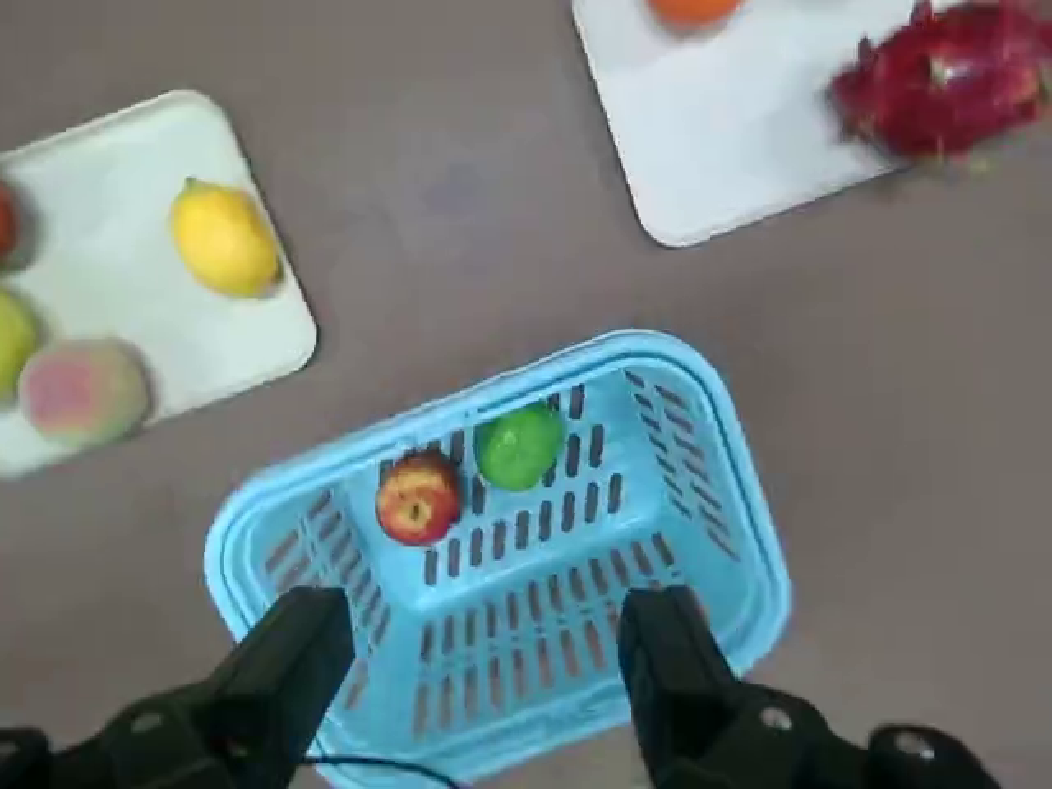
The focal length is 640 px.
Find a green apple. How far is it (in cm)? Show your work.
Pixel: (518, 447)
Edges: (478, 468), (564, 431)
Size in the image = √((564 − 478)² + (468 − 431)²) = 94 px
Real size ≈ 7.2 cm
Distance = focal length × real size ÷ size in the image = 640 × 7.2 ÷ 94 = 49.0 cm
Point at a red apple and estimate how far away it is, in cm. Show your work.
Pixel: (418, 500)
Edges: (379, 519), (460, 478)
Size in the image = √((460 − 379)² + (519 − 478)²) = 91 px
Real size ≈ 6.9 cm
Distance = focal length × real size ÷ size in the image = 640 × 6.9 ÷ 91 = 48.5 cm
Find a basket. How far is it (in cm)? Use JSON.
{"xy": [748, 495], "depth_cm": 37.6}
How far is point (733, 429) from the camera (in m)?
0.365
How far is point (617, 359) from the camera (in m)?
0.353
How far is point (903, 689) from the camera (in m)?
0.628
